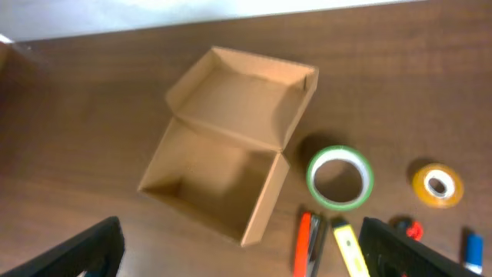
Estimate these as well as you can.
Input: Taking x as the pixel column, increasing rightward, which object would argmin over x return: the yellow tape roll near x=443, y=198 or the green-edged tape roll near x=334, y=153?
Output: the green-edged tape roll
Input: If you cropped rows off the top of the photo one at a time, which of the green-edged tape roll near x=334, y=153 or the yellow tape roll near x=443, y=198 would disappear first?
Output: the green-edged tape roll
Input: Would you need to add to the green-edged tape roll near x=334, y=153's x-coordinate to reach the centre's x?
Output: no
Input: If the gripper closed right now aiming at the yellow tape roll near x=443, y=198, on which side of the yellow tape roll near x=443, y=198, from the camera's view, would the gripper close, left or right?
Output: left
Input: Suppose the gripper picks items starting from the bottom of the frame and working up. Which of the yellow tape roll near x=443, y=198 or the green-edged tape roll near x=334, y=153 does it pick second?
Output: the green-edged tape roll
